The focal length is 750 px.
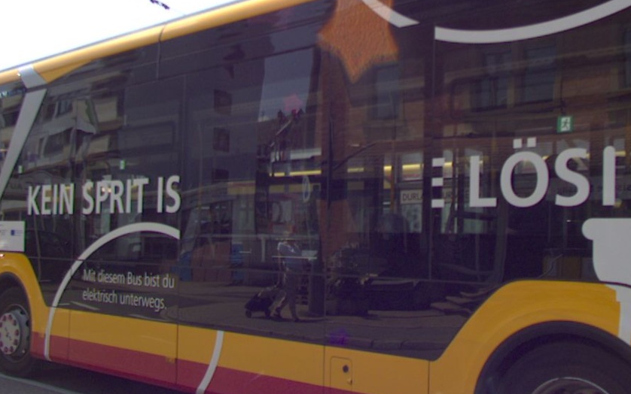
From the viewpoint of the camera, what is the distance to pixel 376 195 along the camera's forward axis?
7520 mm

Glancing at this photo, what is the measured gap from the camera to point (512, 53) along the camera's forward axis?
4.28m

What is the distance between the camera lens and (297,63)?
199 inches

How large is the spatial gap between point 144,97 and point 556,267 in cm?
383

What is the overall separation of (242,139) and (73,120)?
2.05m

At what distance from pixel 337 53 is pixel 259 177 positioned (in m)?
4.01

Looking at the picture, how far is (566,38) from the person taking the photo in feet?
13.3

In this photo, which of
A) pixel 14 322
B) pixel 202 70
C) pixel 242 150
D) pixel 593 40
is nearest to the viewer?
pixel 593 40

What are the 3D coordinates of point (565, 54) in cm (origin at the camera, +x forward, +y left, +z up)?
(380, -126, 70)

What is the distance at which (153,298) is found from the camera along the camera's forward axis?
5.99 m

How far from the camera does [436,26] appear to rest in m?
4.51

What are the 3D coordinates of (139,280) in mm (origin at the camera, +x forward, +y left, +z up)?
(6250, 1468, -683)

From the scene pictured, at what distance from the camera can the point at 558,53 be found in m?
3.87

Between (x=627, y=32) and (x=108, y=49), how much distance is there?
4473mm

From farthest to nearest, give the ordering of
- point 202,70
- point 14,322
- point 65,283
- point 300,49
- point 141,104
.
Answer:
point 14,322, point 65,283, point 141,104, point 202,70, point 300,49

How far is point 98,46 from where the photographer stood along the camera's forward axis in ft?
22.5

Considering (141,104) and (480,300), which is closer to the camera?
(480,300)

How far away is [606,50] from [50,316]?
5477 millimetres

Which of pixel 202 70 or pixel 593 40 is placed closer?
pixel 593 40

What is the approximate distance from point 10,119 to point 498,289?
550 cm

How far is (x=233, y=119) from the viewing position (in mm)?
6817

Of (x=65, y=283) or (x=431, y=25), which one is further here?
(x=65, y=283)

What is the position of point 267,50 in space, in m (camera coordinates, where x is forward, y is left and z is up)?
(5.40, 0.35, 1.02)
